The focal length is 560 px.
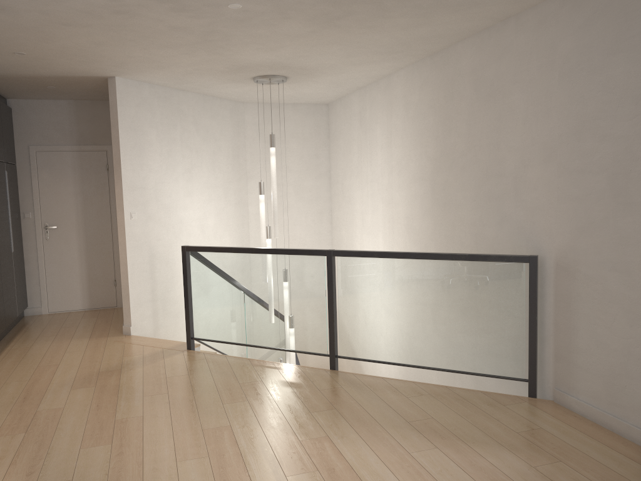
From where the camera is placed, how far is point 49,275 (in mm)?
7095

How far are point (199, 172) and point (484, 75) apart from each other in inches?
148

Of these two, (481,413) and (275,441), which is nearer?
(275,441)

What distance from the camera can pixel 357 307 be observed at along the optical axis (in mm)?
4478

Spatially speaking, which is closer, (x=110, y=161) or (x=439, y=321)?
(x=439, y=321)

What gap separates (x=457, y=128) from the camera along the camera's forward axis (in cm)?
479

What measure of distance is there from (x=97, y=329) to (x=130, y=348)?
101 cm

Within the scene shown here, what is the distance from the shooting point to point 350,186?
736cm

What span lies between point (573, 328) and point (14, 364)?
15.3ft

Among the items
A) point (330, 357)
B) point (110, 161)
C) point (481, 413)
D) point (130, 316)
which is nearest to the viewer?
point (481, 413)

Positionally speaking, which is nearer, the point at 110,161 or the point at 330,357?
the point at 330,357

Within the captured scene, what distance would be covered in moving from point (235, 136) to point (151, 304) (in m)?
2.59

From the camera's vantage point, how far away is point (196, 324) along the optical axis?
17.3 feet

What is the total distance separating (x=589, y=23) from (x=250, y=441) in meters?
3.24

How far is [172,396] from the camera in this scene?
4132 mm

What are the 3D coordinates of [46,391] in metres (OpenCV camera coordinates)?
(-2.12, 1.17, 4.30)

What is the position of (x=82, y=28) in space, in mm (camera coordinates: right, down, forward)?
(-1711, -1522, 3987)

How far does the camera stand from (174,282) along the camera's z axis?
6500mm

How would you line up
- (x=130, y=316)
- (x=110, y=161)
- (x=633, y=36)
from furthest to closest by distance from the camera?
(x=110, y=161), (x=130, y=316), (x=633, y=36)

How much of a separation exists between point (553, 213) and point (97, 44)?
12.1 ft

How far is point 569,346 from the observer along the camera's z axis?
366cm

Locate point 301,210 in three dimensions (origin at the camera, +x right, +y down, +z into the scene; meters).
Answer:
(-0.28, -0.43, 8.03)

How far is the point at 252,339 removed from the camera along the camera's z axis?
499cm
